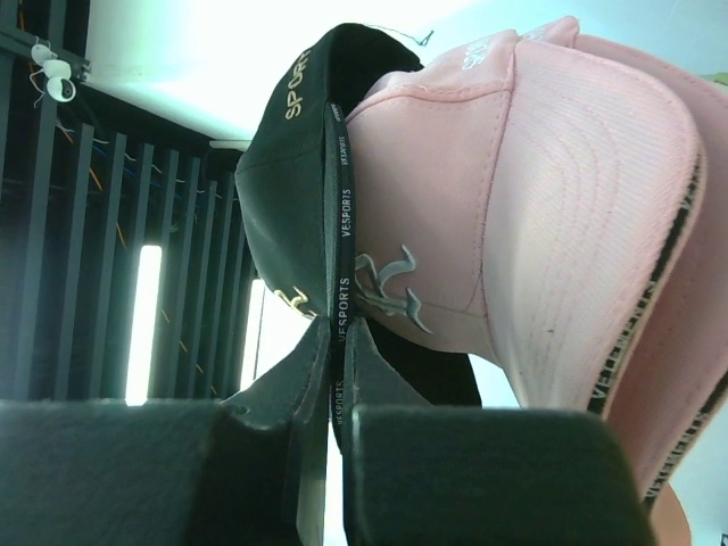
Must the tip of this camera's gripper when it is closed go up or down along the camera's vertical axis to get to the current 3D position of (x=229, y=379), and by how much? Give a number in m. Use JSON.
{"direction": "down", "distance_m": 0.695}

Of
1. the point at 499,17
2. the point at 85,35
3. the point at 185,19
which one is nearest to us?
the point at 499,17

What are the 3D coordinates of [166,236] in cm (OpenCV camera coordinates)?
(-97.0, -17.0, 220.4)

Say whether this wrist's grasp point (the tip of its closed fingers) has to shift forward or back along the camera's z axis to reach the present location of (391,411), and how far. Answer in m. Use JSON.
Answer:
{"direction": "back", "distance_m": 0.115}

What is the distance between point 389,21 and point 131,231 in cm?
175.3

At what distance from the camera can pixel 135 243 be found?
2051 millimetres

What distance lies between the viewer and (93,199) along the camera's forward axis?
187.6 centimetres

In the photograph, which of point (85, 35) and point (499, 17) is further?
point (85, 35)

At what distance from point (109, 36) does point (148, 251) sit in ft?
3.074

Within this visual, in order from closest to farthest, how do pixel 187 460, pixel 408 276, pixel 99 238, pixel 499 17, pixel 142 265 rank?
pixel 187 460, pixel 408 276, pixel 499 17, pixel 99 238, pixel 142 265

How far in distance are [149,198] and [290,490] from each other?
235.6 centimetres

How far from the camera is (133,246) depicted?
2048 millimetres

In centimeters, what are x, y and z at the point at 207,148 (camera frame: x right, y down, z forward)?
(-83.2, -66.1, 239.6)

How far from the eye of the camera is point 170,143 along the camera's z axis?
216.8 centimetres

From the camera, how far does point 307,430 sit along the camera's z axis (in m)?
0.067

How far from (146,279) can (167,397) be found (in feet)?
2.396

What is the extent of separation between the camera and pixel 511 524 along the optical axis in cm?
2.9

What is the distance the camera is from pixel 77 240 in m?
1.754

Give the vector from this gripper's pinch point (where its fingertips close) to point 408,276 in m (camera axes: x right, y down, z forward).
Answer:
(0.026, -0.017, 0.034)

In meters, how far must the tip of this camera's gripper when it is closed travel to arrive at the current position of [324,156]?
0.064

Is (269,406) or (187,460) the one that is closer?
(187,460)

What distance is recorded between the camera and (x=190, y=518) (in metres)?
0.031

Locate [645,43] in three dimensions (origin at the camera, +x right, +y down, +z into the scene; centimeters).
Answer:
(42.3, -33.6, 65.0)

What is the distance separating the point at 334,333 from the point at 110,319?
2.215m

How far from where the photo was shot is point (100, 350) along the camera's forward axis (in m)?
1.898

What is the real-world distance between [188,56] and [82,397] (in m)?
1.460

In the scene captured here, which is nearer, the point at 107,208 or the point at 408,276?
the point at 408,276
